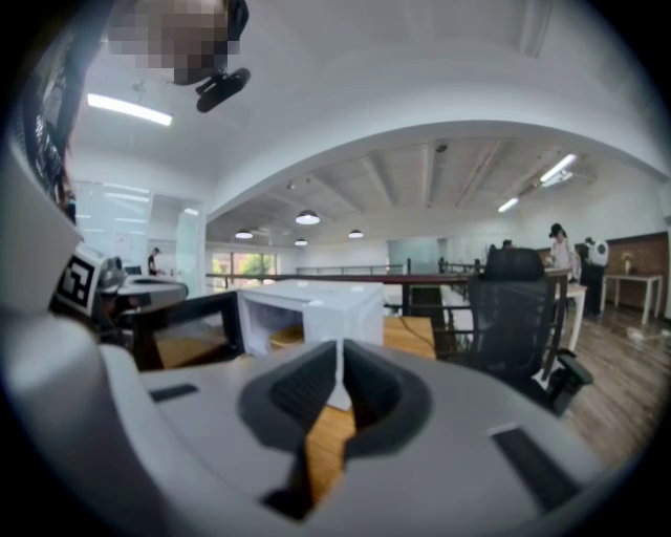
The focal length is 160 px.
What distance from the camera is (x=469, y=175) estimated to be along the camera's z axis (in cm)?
328.1

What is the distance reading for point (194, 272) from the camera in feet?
7.976

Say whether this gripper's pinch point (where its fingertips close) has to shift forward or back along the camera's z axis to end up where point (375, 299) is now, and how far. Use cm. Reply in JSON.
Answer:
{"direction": "forward", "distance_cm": 32.6}

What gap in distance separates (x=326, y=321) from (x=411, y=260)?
602.9 cm

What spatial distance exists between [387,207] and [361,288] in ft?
19.939

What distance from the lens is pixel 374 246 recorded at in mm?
5996

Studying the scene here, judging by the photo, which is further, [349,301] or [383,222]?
[383,222]

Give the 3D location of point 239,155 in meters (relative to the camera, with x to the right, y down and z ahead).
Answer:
(-1.692, -1.906, 2.130)

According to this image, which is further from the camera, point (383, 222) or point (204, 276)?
point (383, 222)

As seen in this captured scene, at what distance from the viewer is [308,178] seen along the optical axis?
3.697 m

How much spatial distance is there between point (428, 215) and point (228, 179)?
597.2 centimetres

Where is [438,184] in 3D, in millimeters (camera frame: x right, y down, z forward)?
(3055, -2515, 4026)

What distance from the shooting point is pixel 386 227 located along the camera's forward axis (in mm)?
5821

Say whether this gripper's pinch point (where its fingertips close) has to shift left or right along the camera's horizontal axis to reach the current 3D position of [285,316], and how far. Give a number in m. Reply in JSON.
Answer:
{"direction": "left", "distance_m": 0.228}

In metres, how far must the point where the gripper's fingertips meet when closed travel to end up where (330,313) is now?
0.174

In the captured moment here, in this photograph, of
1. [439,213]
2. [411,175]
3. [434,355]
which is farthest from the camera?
[439,213]

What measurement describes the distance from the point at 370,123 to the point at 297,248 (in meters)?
6.228

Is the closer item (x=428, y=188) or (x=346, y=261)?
(x=428, y=188)

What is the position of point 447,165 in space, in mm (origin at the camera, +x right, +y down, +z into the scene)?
(2755, -2572, 3136)

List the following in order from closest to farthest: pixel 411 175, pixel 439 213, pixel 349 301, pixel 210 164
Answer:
pixel 349 301 < pixel 210 164 < pixel 411 175 < pixel 439 213

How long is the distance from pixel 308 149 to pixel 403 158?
9.896 ft

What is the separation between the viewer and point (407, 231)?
18.052 ft

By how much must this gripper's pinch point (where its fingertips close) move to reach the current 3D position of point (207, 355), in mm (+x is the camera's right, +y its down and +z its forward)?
(-373, 203, 239)

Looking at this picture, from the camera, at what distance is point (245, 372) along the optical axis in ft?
0.197

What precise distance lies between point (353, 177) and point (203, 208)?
12.368 feet

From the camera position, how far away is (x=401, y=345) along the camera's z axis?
559mm

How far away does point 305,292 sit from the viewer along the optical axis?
41.7cm
